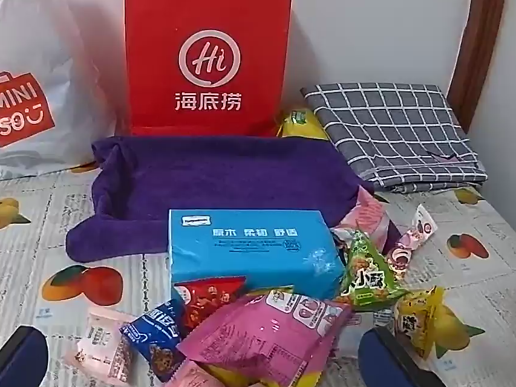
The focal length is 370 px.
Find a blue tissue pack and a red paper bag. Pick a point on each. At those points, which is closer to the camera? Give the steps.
Blue tissue pack: at (268, 247), depth ≈ 32.1 cm
Red paper bag: at (204, 40), depth ≈ 45.3 cm
Depths: 32.1 < 45.3
Answer: blue tissue pack
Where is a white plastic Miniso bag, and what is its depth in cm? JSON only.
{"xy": [9, 72], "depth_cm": 39.5}
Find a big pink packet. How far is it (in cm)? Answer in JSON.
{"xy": [265, 337], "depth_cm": 25.3}
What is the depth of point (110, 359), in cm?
27.2
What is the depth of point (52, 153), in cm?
48.8
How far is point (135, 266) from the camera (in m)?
0.379
